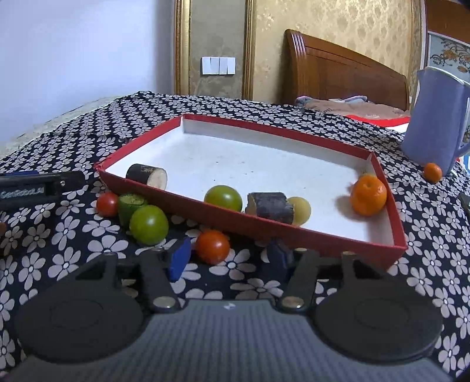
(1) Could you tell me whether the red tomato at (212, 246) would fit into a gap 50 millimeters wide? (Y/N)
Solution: Y
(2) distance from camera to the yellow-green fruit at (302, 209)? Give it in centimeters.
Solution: 18.6 centimeters
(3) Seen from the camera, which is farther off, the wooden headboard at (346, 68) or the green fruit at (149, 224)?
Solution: the wooden headboard
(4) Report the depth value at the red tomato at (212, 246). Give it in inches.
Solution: 5.8 inches
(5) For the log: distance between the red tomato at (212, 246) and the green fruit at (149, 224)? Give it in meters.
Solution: 0.056 meters
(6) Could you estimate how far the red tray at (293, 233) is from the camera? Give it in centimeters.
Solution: 15.7 centimeters
